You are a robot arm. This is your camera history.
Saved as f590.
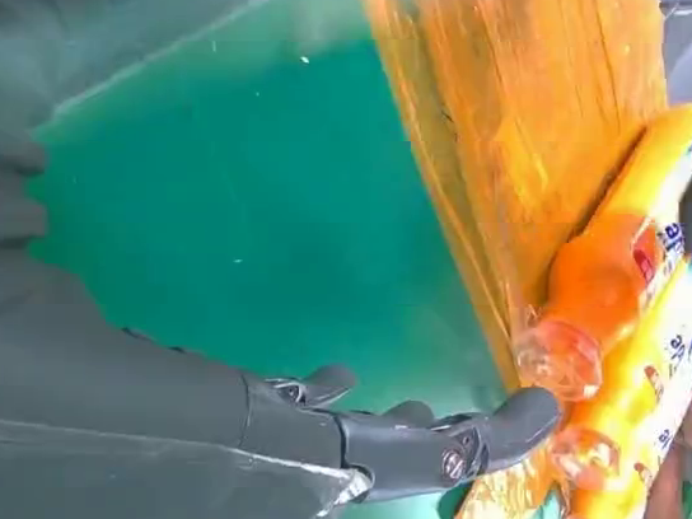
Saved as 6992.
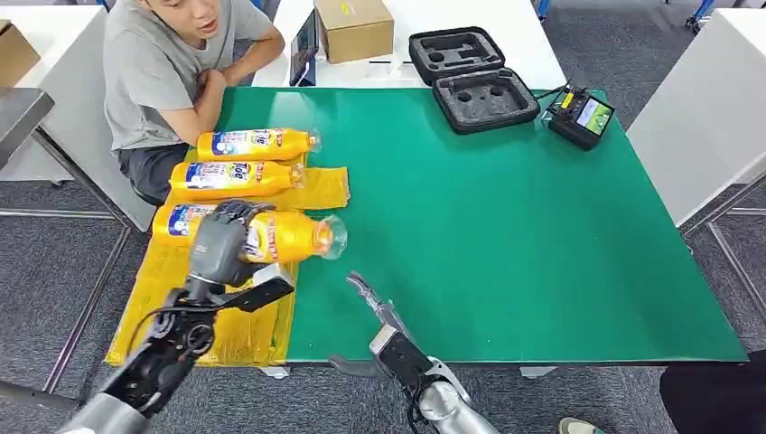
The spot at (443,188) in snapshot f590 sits 32 cm from the camera.
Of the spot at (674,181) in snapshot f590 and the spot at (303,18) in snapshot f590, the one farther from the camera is the spot at (674,181) in snapshot f590.
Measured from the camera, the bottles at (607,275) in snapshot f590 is 39 cm away.
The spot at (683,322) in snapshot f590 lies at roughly 48 cm from the camera.
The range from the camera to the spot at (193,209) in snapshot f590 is 22 cm.
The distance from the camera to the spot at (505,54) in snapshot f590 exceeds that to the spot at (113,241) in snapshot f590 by 12 cm.
